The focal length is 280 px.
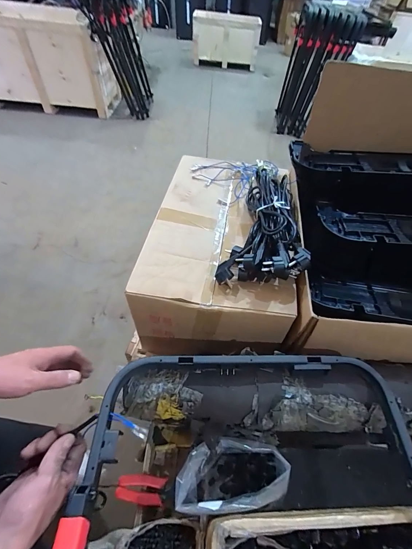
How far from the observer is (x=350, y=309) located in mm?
579

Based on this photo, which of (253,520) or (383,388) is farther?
(383,388)

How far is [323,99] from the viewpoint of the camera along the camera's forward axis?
809 millimetres

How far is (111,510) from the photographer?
1089 mm

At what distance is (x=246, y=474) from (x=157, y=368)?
0.30 m

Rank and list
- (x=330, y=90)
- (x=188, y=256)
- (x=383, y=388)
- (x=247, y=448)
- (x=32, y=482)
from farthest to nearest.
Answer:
(x=330, y=90), (x=188, y=256), (x=247, y=448), (x=383, y=388), (x=32, y=482)

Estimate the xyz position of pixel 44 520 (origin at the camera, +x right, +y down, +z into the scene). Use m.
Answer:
(-0.205, 0.315, 0.381)

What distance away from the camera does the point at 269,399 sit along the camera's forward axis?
507 millimetres

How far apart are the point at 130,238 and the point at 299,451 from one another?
169.8 centimetres

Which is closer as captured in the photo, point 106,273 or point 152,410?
point 152,410

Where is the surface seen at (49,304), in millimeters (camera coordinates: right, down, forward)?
(-857, 167, 1639)

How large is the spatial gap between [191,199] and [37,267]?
1.44m

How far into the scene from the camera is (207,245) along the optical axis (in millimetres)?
662

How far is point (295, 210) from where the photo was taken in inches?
29.50

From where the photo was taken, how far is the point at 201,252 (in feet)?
2.12

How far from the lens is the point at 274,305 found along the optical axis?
0.55 m

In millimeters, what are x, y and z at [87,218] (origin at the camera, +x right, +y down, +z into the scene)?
(-848, -406, 2125)

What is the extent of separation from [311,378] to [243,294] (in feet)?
0.67

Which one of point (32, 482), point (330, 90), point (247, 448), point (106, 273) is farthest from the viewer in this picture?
point (106, 273)

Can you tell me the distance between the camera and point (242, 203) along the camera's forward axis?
2.512ft

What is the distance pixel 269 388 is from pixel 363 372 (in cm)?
17.8

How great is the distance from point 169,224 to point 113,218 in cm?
159.9
